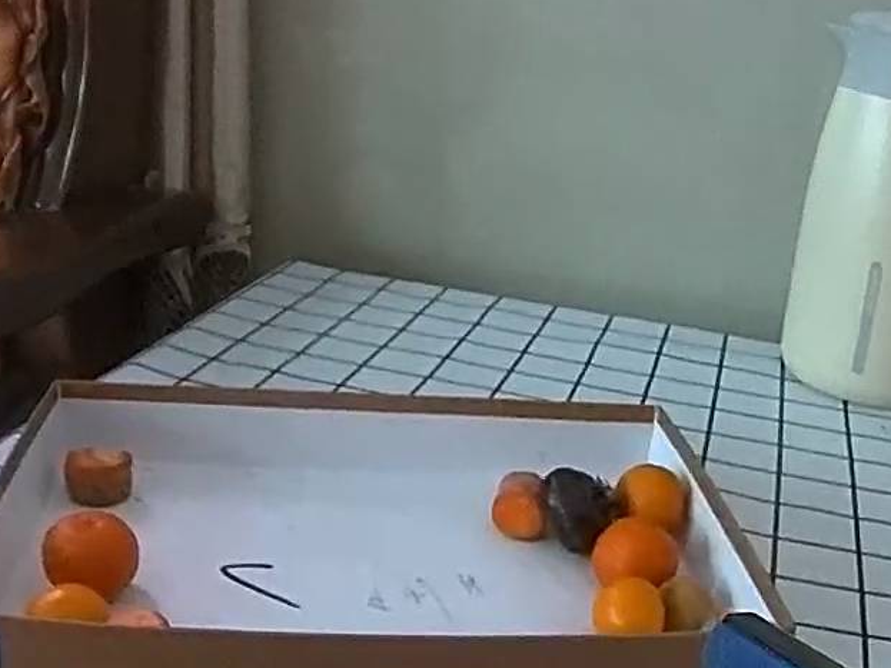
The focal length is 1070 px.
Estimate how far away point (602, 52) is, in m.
0.820
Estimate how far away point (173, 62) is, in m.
0.904
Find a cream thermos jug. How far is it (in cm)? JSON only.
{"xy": [884, 256], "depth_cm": 65.2}
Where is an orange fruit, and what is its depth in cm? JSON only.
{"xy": [89, 547], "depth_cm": 43.7}
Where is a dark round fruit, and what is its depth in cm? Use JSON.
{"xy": [574, 495], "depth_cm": 49.6}
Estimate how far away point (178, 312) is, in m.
0.962
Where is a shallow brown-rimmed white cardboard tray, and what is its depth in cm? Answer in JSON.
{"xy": [328, 572], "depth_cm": 48.3}
